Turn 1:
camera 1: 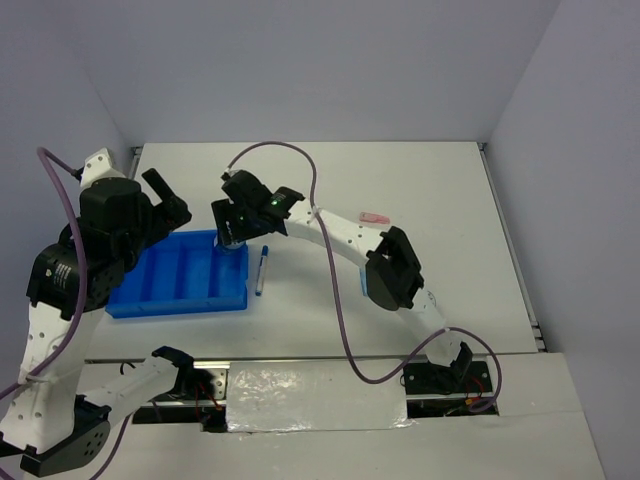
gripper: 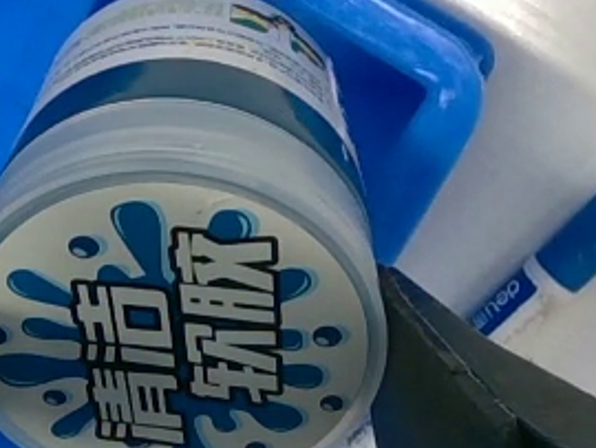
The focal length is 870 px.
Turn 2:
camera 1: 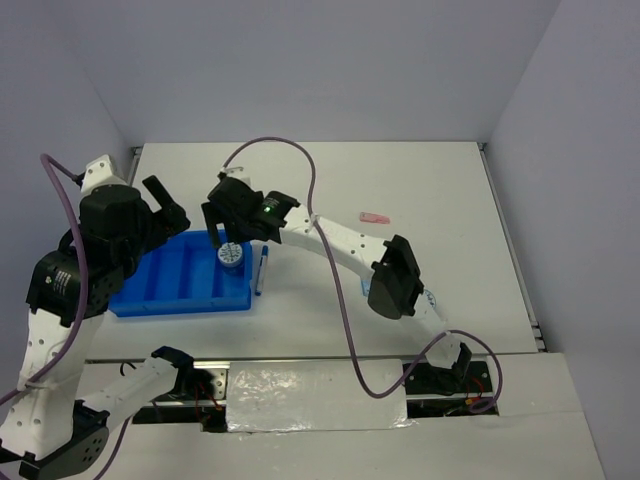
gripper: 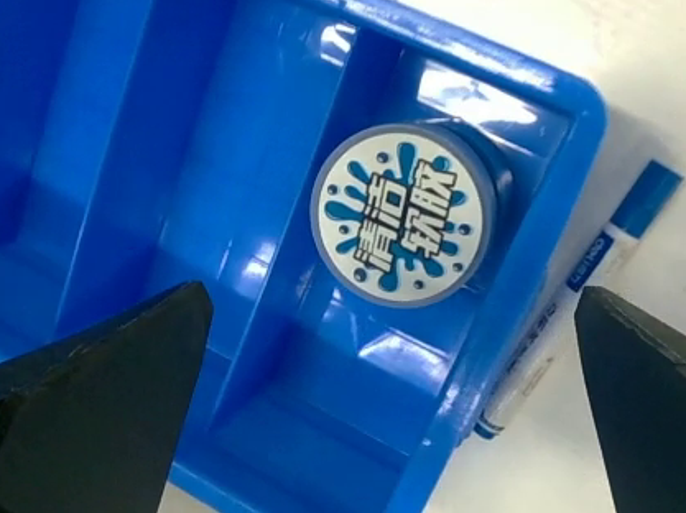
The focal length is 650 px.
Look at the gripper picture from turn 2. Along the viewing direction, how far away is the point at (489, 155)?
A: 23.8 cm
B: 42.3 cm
A: 23.8 cm
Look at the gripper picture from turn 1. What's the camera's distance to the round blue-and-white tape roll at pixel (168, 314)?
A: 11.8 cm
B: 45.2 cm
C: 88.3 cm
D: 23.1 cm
A: 11.8 cm
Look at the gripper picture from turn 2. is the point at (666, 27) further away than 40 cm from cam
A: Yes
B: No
B: No
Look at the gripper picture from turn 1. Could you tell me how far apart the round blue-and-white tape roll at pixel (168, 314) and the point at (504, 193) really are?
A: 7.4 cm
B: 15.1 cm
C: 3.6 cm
B: 15.1 cm
